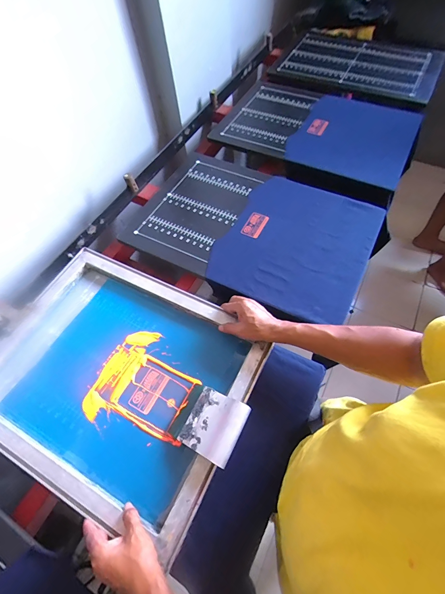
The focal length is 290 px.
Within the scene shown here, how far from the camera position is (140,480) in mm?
500

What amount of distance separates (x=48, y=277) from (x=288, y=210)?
63.4 cm

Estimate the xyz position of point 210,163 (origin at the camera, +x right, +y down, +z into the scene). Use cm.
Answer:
(-3.7, -39.9, 87.9)

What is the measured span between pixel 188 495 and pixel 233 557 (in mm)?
159

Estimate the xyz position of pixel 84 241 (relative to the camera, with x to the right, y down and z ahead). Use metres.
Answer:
(-0.354, -0.143, 0.752)

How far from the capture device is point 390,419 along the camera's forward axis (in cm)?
28.6

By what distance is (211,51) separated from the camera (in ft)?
3.35

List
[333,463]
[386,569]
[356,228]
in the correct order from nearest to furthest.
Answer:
[386,569]
[333,463]
[356,228]

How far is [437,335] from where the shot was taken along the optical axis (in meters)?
0.37

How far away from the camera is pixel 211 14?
948 mm

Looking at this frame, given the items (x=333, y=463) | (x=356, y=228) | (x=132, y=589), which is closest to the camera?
(x=333, y=463)

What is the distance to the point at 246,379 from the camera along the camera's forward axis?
546 mm

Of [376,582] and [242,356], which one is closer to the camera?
[376,582]

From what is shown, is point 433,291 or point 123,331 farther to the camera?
point 433,291

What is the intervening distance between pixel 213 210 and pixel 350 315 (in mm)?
997

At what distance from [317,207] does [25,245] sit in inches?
36.75

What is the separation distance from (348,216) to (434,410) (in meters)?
0.58

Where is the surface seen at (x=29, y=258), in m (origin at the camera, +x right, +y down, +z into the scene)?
(-0.656, -0.131, 0.998)

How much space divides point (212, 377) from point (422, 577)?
1.357ft

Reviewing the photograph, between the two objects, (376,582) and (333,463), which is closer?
(376,582)

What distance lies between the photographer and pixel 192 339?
2.002ft

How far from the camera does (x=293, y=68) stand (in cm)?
111.2

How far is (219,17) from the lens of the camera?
0.96 m
